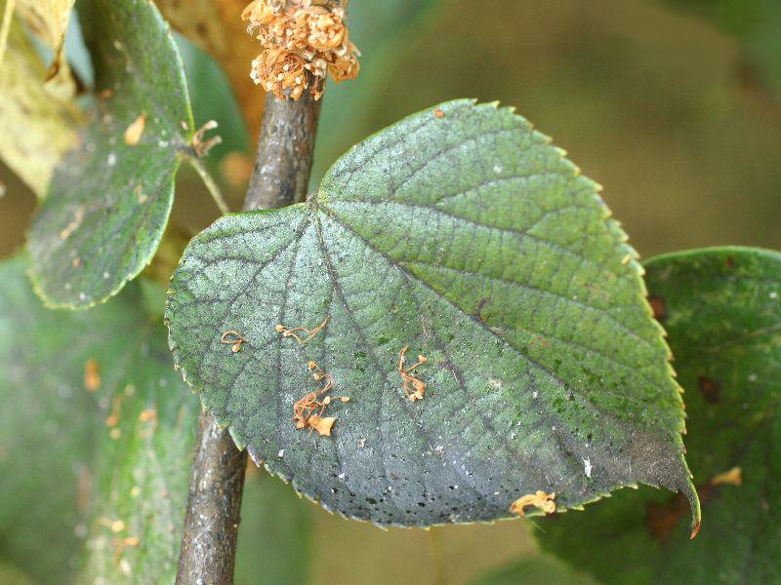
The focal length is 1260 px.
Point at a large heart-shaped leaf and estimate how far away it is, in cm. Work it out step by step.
Location: (444, 295)
Endpoints: (175, 284), (667, 370)
Apparent size = sqrt((667 - 175)^2 + (370 - 284)^2) = 499 px
Physical size ≈ 7.1 cm
Depth = focal length * physical size / apparent size = 1260 * 7.1 / 499 = 17.9 cm
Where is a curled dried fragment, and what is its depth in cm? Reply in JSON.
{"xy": [315, 405], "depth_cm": 18.0}
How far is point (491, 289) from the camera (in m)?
0.180
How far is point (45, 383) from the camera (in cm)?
25.4
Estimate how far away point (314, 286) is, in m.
0.182
